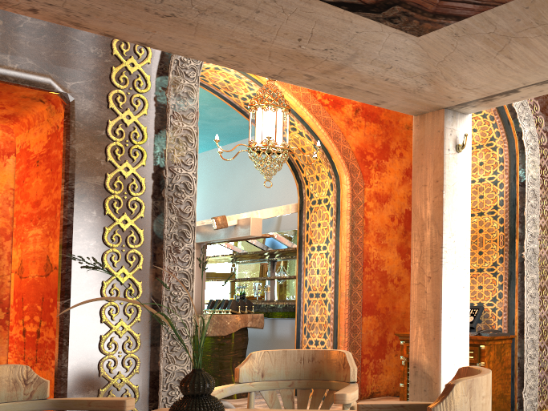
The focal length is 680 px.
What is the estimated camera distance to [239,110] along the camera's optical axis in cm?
1042

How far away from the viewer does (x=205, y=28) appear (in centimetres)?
284

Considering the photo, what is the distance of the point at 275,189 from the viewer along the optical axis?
41.3 ft

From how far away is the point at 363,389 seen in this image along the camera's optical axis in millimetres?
9686

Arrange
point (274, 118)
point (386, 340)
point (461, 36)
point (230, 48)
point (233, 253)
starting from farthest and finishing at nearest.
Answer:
1. point (233, 253)
2. point (386, 340)
3. point (274, 118)
4. point (230, 48)
5. point (461, 36)

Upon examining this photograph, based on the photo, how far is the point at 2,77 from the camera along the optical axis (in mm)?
4732

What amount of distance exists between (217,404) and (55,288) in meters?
2.37

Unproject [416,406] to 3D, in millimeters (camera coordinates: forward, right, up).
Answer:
(2746, 567, -829)

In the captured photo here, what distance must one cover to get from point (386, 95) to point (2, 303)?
17.7ft

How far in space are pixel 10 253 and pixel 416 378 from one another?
526 centimetres

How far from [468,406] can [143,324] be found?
313 cm

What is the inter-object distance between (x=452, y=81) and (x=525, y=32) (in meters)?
0.59

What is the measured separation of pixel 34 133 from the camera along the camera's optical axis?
5.42 metres

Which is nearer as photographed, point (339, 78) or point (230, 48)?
point (230, 48)

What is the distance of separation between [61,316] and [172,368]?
735 mm

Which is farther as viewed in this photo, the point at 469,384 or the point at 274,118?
the point at 274,118

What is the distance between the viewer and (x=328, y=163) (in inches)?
394

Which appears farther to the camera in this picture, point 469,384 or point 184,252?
point 184,252

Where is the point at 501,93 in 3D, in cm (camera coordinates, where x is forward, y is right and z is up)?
(329, 107, 57)

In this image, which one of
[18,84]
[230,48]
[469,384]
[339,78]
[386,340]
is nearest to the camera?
[469,384]

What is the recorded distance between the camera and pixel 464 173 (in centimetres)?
366

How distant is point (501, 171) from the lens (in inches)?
288

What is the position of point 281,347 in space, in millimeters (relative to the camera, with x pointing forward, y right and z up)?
(11972, 127, -2402)
